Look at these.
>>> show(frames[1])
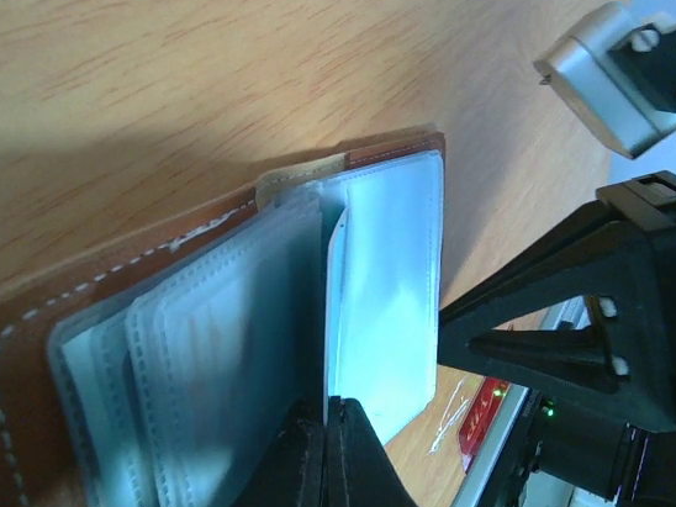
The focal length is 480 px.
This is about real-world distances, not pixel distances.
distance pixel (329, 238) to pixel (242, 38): 1.8 in
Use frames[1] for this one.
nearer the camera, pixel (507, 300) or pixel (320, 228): pixel (320, 228)
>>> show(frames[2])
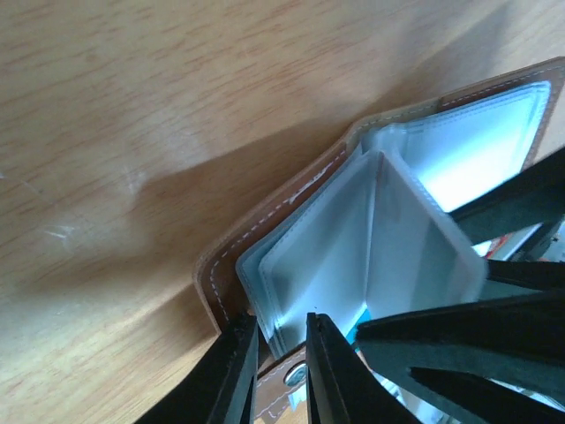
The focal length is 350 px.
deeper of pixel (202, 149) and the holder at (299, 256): the holder at (299, 256)
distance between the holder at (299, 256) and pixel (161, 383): 2.6 in
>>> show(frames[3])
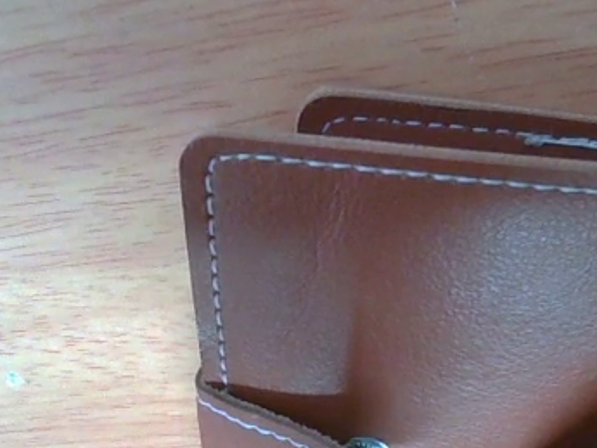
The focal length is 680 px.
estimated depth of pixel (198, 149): 3.5 in
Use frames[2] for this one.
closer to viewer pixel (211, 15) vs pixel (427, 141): pixel (211, 15)
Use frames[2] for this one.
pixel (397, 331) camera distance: 3.3 in
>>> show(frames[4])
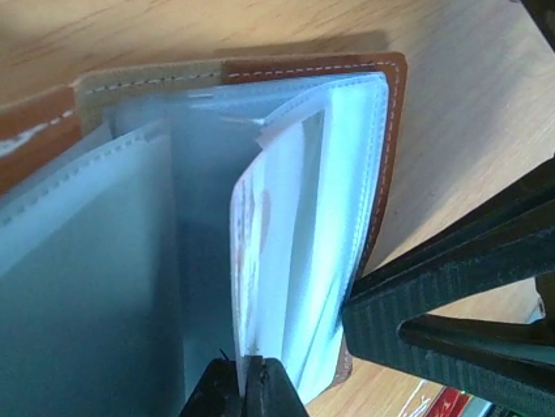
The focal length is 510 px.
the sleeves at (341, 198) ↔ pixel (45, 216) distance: 3.1 in
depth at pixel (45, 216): 2.9 in
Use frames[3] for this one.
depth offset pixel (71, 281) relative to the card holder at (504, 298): 1.1 in
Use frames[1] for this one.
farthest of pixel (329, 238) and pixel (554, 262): pixel (554, 262)
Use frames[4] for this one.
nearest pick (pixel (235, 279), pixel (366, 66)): pixel (235, 279)
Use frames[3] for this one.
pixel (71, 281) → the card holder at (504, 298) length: 2.8 in
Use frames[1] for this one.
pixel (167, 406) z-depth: 3.2 in
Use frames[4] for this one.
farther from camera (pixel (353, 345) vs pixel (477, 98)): pixel (477, 98)
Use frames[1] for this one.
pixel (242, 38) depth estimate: 3.7 in
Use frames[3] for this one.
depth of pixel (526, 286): 3.4 in
